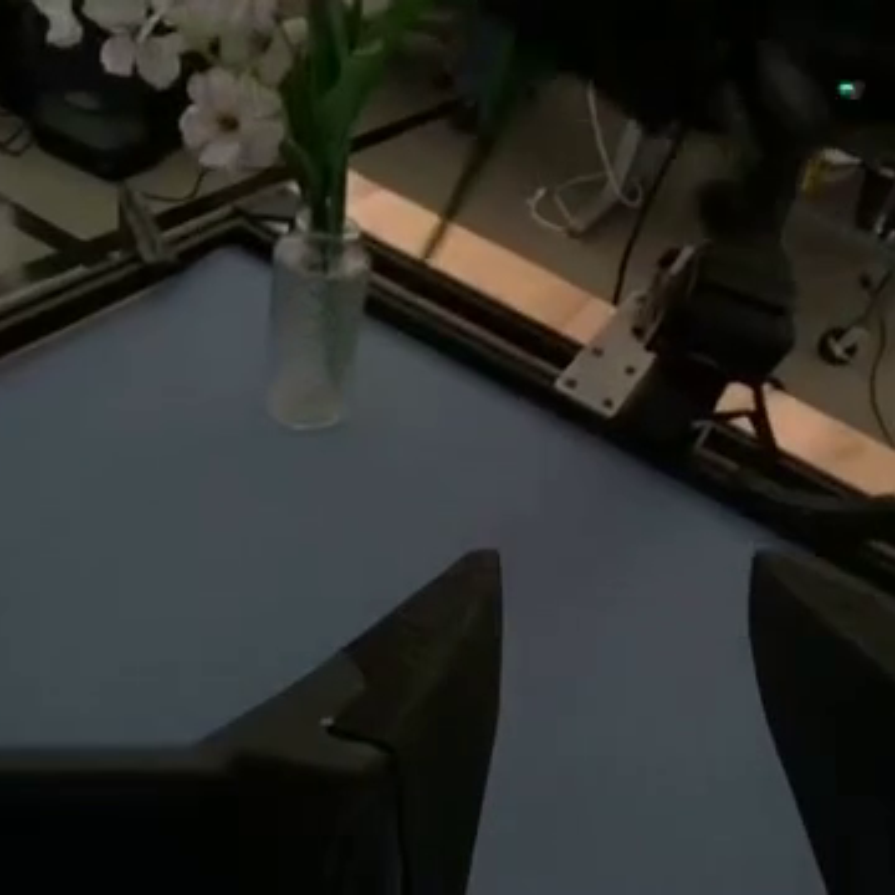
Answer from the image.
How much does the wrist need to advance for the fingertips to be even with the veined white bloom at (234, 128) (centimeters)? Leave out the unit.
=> 23.5
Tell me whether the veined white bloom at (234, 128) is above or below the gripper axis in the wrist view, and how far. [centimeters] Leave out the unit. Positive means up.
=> +6.9
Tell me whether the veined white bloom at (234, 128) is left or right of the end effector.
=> left
